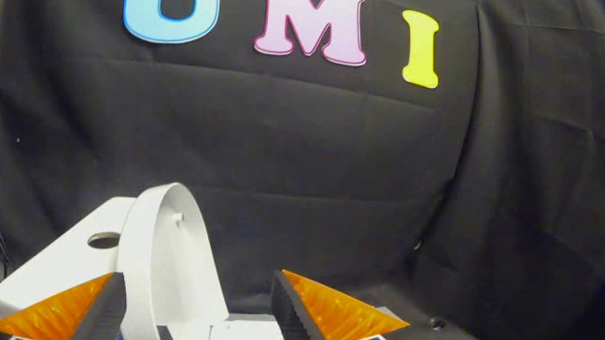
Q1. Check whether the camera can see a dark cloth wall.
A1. yes

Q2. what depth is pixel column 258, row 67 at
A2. 81.8 centimetres

